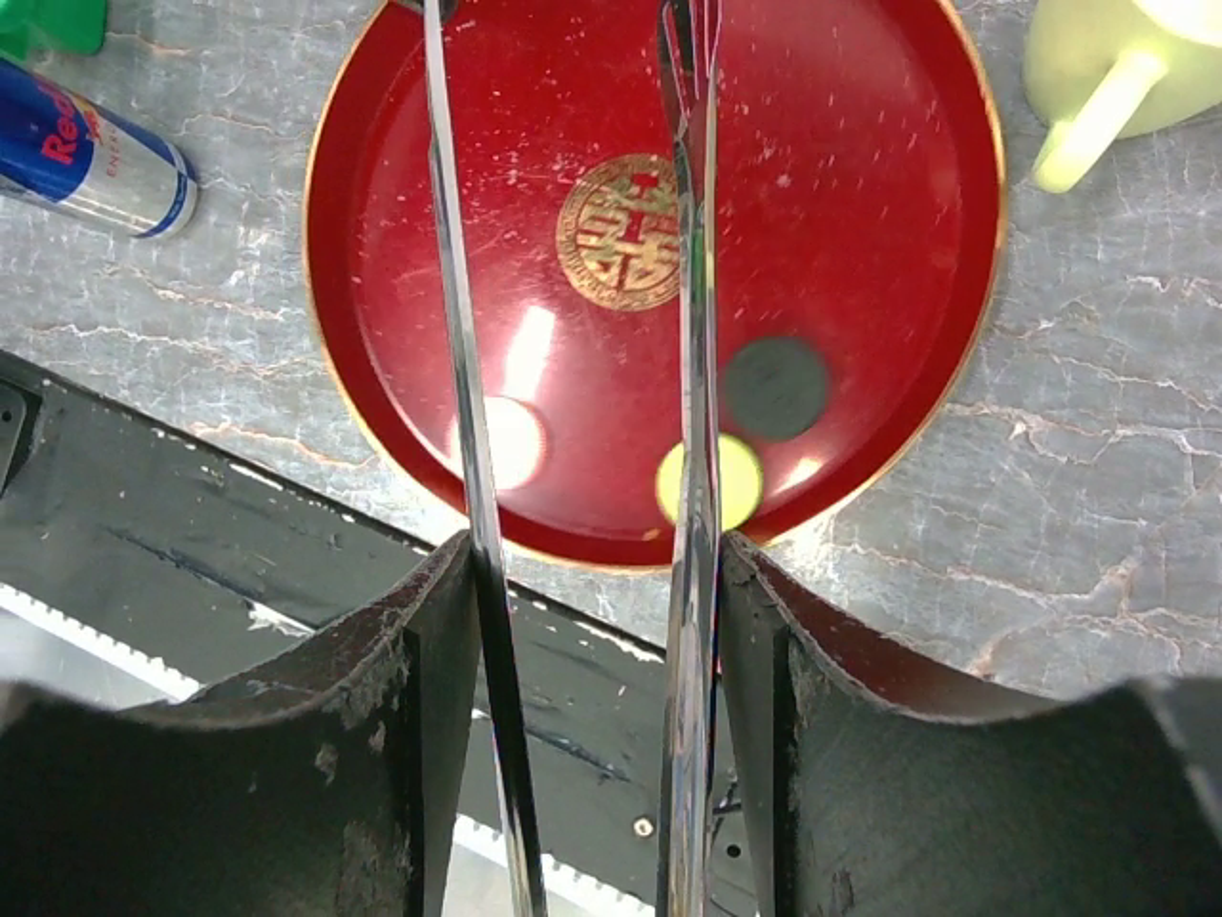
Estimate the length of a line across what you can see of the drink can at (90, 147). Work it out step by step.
Actual size ≈ 4.9 cm
Edge pixels: (58, 211), (108, 112)
Size in the image = √((108 - 58)² + (211 - 112)²) = 111 px
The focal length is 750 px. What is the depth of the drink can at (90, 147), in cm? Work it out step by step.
Distance from the camera = focal length × actual size / size in the image = 750 × 4.9 / 111 = 33.1 cm
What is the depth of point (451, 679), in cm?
11.4
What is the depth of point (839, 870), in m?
0.07
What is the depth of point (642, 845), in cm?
34.8
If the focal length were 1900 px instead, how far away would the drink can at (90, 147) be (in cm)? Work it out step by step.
Distance from the camera = focal length × actual size / size in the image = 1900 × 4.9 / 111 = 83.9 cm
